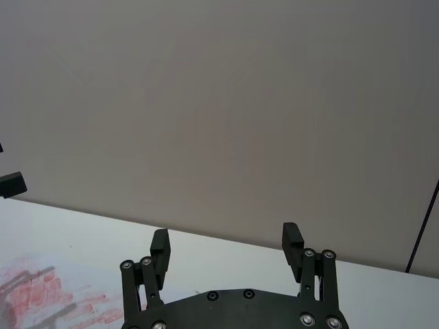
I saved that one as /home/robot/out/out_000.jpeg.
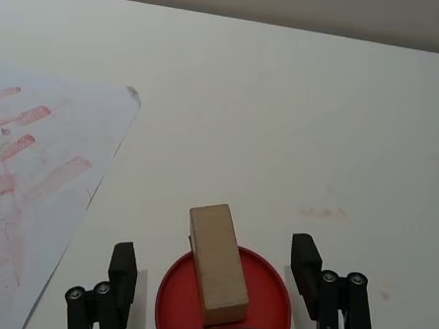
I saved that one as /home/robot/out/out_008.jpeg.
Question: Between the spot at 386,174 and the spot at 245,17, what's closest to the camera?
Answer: the spot at 386,174

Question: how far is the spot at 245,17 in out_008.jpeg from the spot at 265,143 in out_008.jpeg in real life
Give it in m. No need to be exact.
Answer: approx. 0.15 meters

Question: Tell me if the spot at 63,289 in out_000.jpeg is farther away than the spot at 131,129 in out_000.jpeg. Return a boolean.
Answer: false

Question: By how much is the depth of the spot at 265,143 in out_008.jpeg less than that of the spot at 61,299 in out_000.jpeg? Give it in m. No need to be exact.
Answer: 0.07 meters

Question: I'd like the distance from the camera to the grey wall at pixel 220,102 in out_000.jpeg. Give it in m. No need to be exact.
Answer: approx. 0.36 meters

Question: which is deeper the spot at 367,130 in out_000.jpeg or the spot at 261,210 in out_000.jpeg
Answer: the spot at 261,210 in out_000.jpeg

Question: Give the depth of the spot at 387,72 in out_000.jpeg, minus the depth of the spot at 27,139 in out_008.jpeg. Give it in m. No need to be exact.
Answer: 0.06 meters

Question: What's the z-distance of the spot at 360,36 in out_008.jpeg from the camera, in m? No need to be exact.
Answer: approx. 0.34 meters

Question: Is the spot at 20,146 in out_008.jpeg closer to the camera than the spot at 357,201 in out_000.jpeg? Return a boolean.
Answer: true

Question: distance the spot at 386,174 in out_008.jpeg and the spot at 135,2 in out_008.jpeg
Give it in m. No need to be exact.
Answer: approx. 0.24 meters

